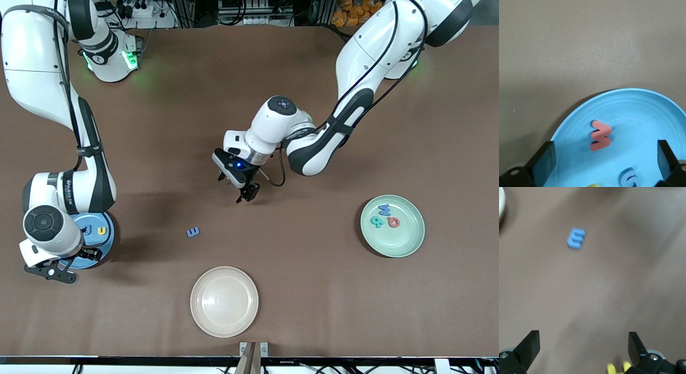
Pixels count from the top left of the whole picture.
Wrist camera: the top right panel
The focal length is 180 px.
(1) The blue letter at [629, 178] — how much sideways and how much up or down to line up? Measure in mm. A rough figure will do.
Solution: Needs 26 millimetres right and 72 millimetres down to point at the blue letter at [629, 178].
(2) How far ahead of the fingertips, along the gripper's axis, is the blue letter at [629, 178]? Measure in mm. A rough figure will do.
Solution: The blue letter at [629, 178]: 48 millimetres.
(3) How much approach distance remains between the fingertips and the plate at [653, 119]? Measure in mm. A rough figure will do.
Solution: Approximately 68 millimetres.
(4) find the forward offset of the red letter at [600, 135] from the fingertips along the approach axis
Measure in mm. A rough figure will do.
Solution: Approximately 46 millimetres.
(5) For the next grasp on the plate at [653, 119], shift left or shift right?
Solution: My answer: right.
